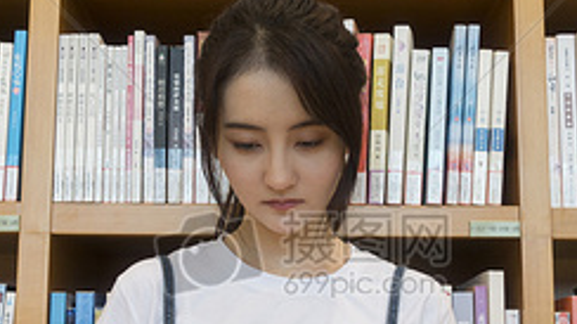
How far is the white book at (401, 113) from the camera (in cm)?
140.1
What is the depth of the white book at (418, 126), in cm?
140.3
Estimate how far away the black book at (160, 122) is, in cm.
139.6
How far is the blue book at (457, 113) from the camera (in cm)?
141.1
